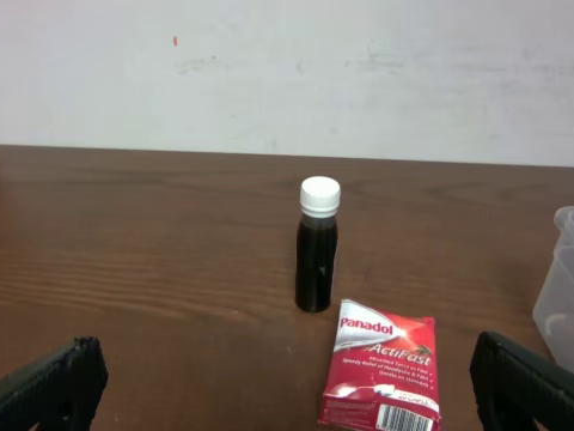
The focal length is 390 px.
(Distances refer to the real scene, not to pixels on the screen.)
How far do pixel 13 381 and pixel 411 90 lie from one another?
0.57m

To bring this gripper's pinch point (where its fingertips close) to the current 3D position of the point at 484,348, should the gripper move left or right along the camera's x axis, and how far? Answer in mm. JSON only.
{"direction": "right", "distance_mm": 49}

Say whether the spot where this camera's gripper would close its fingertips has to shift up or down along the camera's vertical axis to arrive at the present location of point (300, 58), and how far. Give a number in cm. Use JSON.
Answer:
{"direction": "up", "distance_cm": 25.2}

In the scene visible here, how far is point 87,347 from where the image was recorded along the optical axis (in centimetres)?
8.7

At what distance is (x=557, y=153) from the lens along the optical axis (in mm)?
583

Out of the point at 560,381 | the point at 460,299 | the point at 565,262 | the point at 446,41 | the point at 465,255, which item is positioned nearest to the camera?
the point at 560,381

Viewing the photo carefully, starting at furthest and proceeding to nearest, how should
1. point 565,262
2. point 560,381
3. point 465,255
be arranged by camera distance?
point 465,255, point 565,262, point 560,381

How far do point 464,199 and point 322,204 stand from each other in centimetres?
30.1

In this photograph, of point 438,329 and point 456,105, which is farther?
point 456,105

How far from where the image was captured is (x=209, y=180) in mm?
544

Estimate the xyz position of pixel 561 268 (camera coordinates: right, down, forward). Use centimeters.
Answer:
(20.3, 3.9, 28.9)

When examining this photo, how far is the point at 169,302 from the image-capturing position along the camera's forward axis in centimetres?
34.2

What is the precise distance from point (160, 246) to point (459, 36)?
18.08 inches

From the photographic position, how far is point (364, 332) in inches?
10.67

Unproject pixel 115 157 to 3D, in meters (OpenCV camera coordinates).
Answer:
(-0.272, -0.092, 0.607)

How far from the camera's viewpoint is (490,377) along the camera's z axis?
0.09 metres

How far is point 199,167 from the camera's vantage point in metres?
0.58

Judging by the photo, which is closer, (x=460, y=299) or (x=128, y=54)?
(x=460, y=299)

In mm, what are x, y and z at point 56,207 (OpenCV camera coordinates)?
(-288, -10, 476)

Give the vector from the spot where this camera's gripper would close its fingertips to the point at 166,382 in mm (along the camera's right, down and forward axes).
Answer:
(-83, 85, 179)

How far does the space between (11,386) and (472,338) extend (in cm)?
32.3

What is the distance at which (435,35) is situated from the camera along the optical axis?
1.679ft

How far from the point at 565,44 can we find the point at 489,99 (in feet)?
0.34

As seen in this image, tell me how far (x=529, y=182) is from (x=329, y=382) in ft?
1.52

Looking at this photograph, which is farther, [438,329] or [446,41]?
[446,41]

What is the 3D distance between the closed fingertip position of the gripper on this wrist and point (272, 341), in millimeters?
221

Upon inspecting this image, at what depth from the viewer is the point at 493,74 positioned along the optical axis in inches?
20.93
